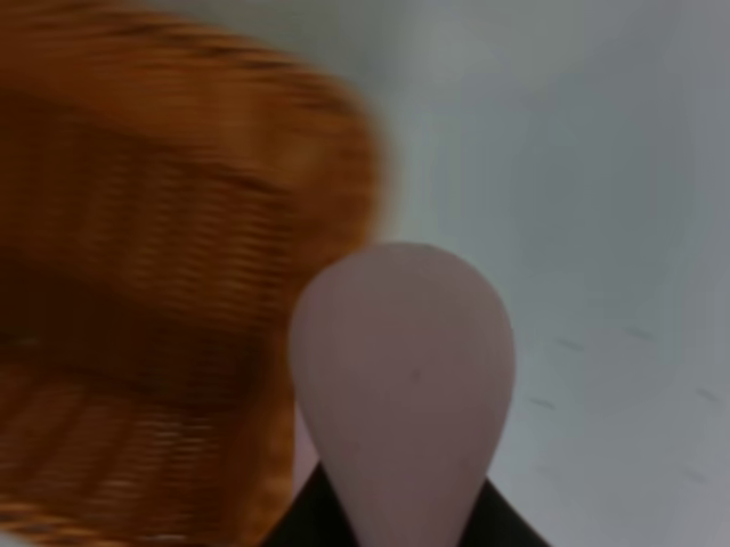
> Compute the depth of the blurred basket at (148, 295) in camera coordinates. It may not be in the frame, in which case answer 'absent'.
The blurred basket at (148, 295) lies at roughly 0.318 metres from the camera.
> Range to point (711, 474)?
Measured from the camera, point (711, 474) is 0.338 metres away.
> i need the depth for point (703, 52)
Point (703, 52) is at a depth of 0.321 metres.
